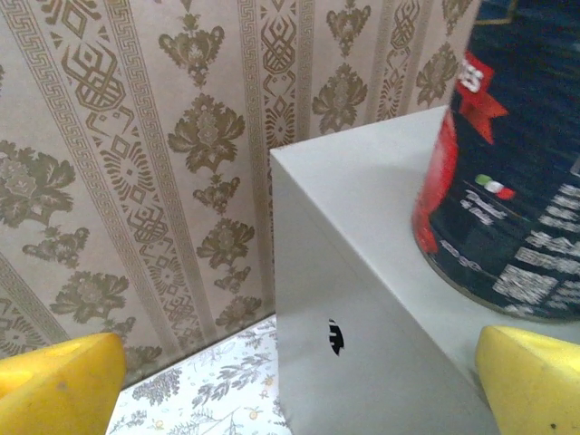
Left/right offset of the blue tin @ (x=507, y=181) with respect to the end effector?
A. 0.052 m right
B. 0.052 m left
A. 0.052 m right
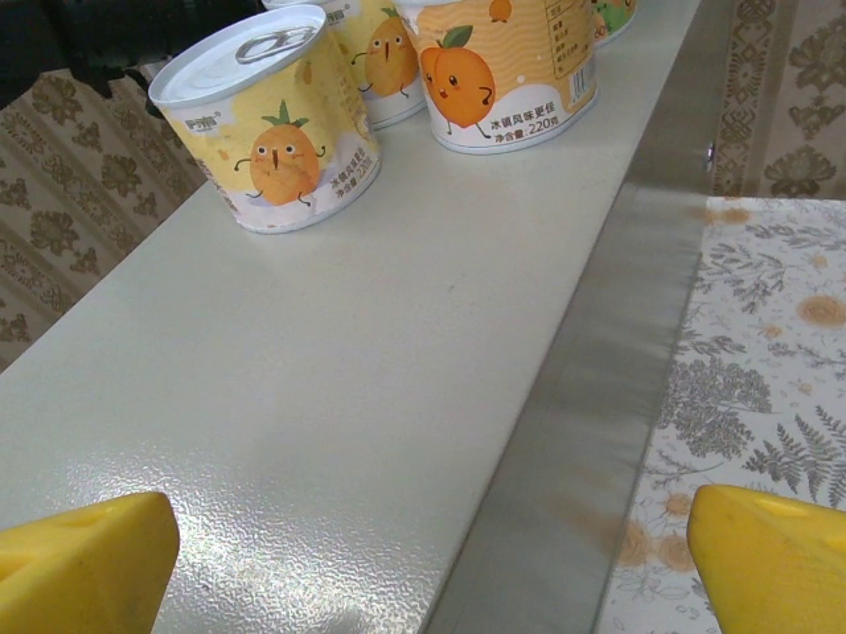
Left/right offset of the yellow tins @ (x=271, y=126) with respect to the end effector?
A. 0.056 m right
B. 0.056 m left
B. 0.056 m left
